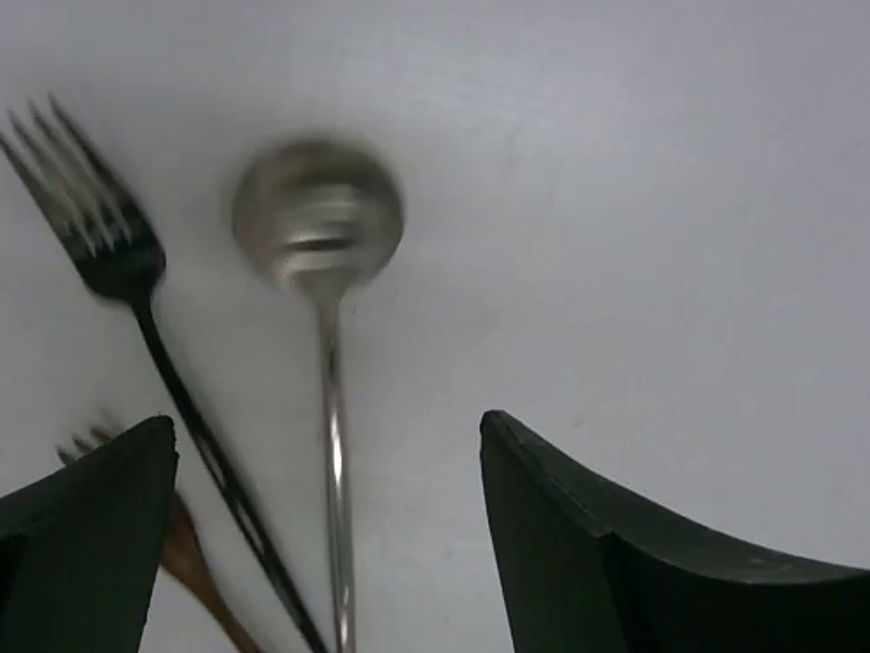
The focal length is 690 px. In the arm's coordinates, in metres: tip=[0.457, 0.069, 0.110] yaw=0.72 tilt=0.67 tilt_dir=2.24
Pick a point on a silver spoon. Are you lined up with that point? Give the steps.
Silver spoon: at (319, 231)
Where the gripper would land, going straight down: (326, 350)
Error right in the image ≈ 0.000 m
Error up in the image ≈ 0.039 m
Image right, in the arm's axes = (cos(yaw), sin(yaw)) = (cos(0.72), sin(0.72)) = (0.752, 0.659)
Image up, in the arm's axes = (-sin(yaw), cos(yaw)) = (-0.659, 0.752)
Move = error right × image right + error up × image up = 0.000 × (0.752, 0.659) + 0.039 × (-0.659, 0.752) = (-0.026, 0.029) m
Target = tip + move = (0.457, 0.069) + (-0.026, 0.029) = (0.431, 0.098) m
Distance to move = √((-0.026)² + 0.029²) = 0.039 m
Lined up (within 0.02 m)? 0.039 ≥ 0.02, so no
